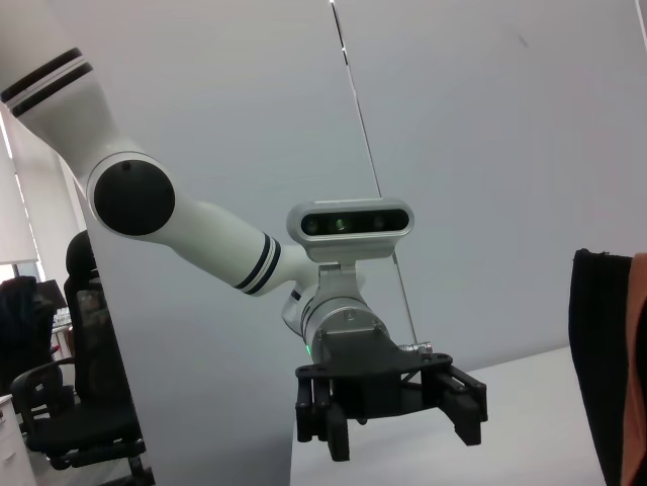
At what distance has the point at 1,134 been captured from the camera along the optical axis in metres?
4.49

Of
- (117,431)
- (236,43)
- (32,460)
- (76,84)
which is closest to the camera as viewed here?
(76,84)

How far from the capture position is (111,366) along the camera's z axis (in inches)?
110.97

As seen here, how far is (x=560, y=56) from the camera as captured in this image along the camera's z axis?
832 mm

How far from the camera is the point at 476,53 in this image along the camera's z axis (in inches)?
32.75

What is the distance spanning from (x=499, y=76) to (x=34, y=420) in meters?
2.51

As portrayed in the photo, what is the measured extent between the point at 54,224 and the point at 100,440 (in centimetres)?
268.0

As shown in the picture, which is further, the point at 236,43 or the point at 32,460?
the point at 32,460

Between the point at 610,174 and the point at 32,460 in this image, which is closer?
the point at 610,174

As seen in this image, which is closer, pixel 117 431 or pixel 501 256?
pixel 501 256

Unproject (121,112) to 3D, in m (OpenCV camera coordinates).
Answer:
(-0.279, -0.176, 0.824)

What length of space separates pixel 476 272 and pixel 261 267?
38.0 centimetres

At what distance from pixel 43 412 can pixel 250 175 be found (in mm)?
2441

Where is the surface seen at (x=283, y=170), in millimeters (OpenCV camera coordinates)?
(-64, -101, 837)

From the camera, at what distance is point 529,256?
2.795 ft

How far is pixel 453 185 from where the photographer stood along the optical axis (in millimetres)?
844

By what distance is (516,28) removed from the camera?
0.83 meters

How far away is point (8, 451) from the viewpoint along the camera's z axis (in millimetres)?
2674

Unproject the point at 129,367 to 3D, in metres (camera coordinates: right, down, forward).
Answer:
(-0.274, 0.168, 0.843)

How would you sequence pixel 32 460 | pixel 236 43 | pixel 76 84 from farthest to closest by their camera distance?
pixel 32 460
pixel 236 43
pixel 76 84

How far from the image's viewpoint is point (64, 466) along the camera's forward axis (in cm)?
229.7

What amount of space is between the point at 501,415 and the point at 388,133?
39.4 cm

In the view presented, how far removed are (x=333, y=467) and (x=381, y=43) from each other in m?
0.54
